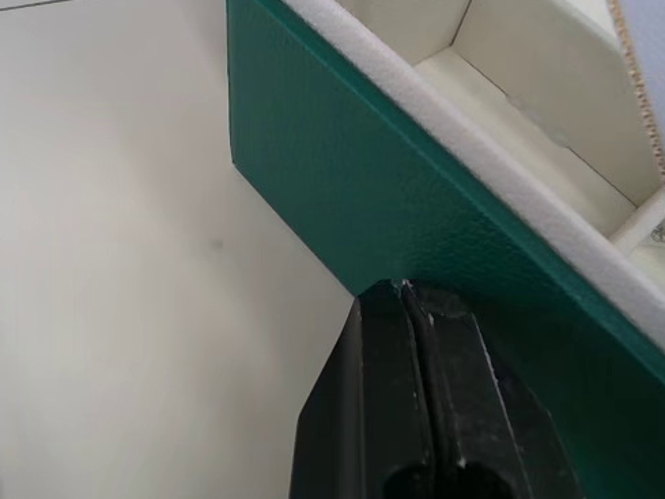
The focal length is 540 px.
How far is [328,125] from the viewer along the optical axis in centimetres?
9.2

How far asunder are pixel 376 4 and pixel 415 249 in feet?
0.22

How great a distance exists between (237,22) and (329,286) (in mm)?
61

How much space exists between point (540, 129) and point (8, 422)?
0.517 ft

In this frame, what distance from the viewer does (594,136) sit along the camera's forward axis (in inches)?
6.02

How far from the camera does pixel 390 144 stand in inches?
3.23

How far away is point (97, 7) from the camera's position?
0.544ft

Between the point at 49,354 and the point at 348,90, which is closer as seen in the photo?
the point at 348,90

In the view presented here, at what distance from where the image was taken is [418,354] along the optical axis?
70mm

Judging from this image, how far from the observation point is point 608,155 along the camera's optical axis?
0.15m

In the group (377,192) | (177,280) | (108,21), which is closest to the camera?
(377,192)

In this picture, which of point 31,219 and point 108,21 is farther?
point 108,21

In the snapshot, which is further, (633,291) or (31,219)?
(31,219)

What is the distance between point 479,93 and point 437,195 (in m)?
0.10

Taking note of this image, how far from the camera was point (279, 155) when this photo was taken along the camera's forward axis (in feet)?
0.38

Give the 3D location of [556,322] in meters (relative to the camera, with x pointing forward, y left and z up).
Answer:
(0.075, -0.032, -0.010)

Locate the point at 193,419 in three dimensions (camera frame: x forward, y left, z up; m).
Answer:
(0.111, 0.028, -0.035)

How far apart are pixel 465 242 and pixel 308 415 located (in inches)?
1.39

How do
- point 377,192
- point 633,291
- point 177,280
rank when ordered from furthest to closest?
point 177,280, point 377,192, point 633,291

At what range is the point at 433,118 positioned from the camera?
0.256 feet

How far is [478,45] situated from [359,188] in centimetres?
9.9

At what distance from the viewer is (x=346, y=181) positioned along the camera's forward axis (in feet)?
0.32

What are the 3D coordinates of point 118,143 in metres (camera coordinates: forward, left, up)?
(0.141, 0.055, 0.028)
